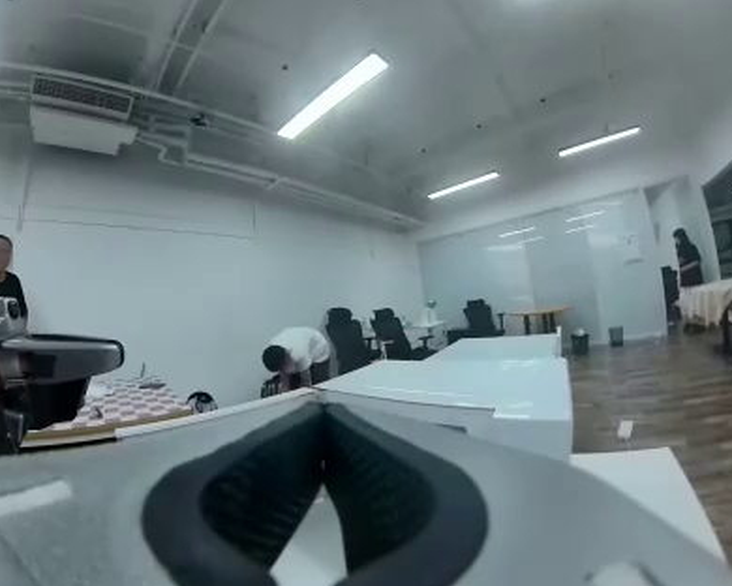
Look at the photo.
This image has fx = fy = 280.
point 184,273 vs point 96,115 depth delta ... 1.30 m
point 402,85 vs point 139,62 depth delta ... 1.54 m
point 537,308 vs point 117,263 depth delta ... 2.49 m
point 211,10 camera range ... 1.42 m
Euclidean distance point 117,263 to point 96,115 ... 1.49 m
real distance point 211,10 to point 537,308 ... 5.97 m
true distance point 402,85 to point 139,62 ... 3.03 m
